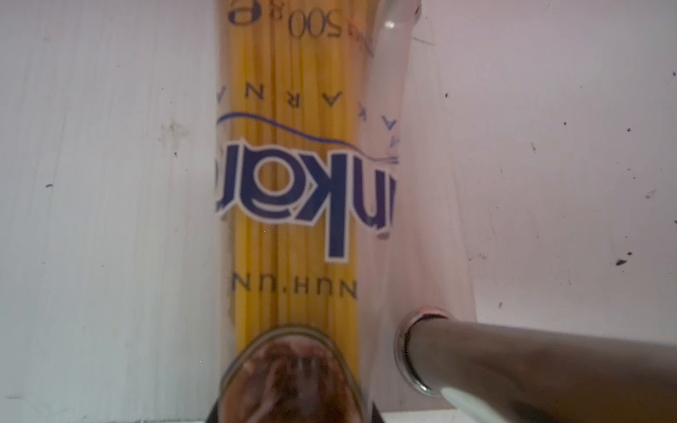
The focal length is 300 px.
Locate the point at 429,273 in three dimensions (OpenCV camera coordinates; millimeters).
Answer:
(37, 25, 136)

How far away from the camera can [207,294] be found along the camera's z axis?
11.5 cm

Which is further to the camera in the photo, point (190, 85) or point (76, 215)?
point (190, 85)

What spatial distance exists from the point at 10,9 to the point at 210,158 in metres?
0.12

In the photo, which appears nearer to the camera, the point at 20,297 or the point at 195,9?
the point at 20,297

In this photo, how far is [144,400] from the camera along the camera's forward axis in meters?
0.10

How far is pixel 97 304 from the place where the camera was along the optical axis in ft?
0.34

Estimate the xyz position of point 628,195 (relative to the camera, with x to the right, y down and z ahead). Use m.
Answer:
(0.203, -0.011, 0.251)

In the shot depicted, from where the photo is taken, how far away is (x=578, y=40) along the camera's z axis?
0.28 metres

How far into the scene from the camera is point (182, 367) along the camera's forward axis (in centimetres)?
10.8

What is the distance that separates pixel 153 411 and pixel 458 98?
0.845 ft

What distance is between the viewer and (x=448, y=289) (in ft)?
0.45

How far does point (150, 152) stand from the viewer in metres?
0.12

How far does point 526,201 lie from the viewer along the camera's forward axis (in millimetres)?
234

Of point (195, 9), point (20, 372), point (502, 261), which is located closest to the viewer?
point (20, 372)

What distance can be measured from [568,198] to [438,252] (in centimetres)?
15.7

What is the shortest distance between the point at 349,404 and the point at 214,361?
7.3 centimetres
